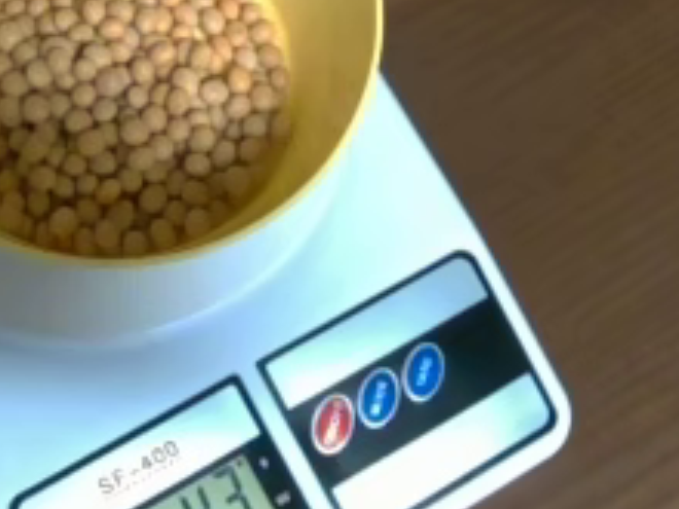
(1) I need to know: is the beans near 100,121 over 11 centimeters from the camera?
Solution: yes
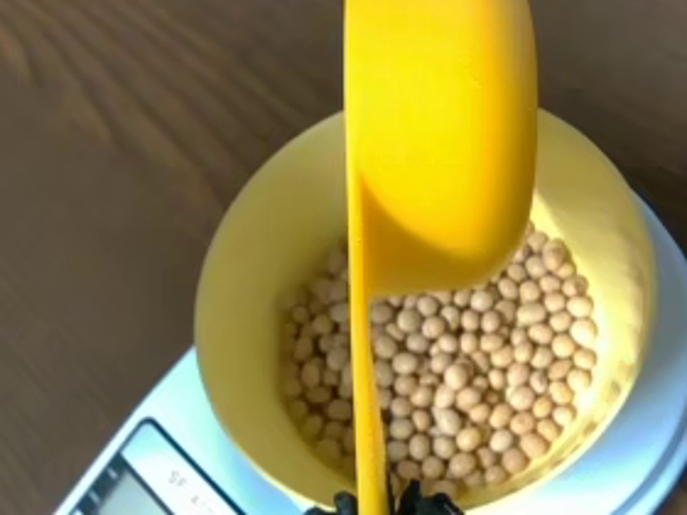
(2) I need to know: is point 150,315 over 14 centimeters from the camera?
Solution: yes
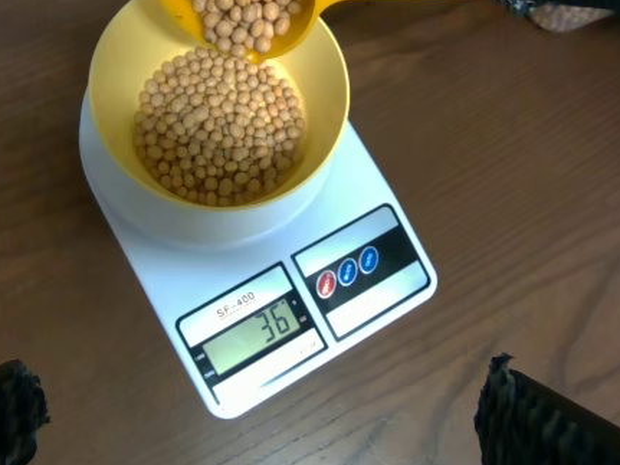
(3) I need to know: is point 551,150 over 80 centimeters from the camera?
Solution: no
